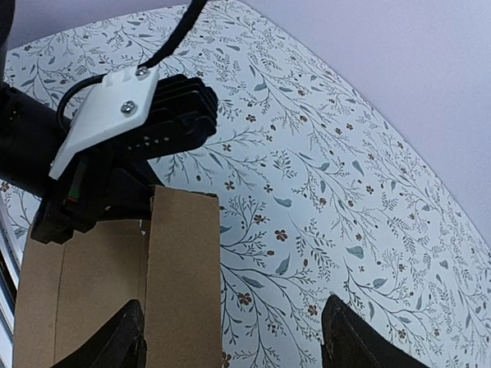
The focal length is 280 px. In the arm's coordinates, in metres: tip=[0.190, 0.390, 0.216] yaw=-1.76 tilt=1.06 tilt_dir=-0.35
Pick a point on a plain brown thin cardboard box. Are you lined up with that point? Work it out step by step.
Plain brown thin cardboard box: at (180, 318)
Going straight down, the gripper lands at: (204, 322)
Error right in the picture ~ -0.014 m
Error up in the picture ~ 0.002 m
Picture right, in the arm's axes = (cos(yaw), sin(yaw)) = (cos(-1.76), sin(-1.76)) = (-0.188, -0.982)
Picture up, in the arm's axes = (-sin(yaw), cos(yaw)) = (0.982, -0.188)
Move = error right * picture right + error up * picture up = -0.014 * (-0.188, -0.982) + 0.002 * (0.982, -0.188) = (0.005, 0.013) m
Target = tip + move = (0.190, 0.390) + (0.005, 0.013) = (0.195, 0.403) m
Length of the move = sqrt(0.005**2 + 0.013**2) = 0.014 m
Lined up (within 0.02 m)? 0.014 < 0.02, so yes
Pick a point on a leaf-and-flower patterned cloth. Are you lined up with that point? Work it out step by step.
Leaf-and-flower patterned cloth: at (332, 207)
Going straight down, the gripper lands at: (204, 322)
Error right in the picture ~ 0.216 m
Error up in the picture ~ 0.167 m
Picture right, in the arm's axes = (cos(yaw), sin(yaw)) = (cos(-1.76), sin(-1.76)) = (-0.188, -0.982)
Picture up, in the arm's axes = (-sin(yaw), cos(yaw)) = (0.982, -0.188)
Move = error right * picture right + error up * picture up = 0.216 * (-0.188, -0.982) + 0.167 * (0.982, -0.188) = (0.123, -0.244) m
Target = tip + move = (0.190, 0.390) + (0.123, -0.244) = (0.313, 0.146) m
Length of the move = sqrt(0.123**2 + (-0.244)**2) = 0.273 m
Lined up (within 0.02 m)? 0.273 >= 0.02, so no
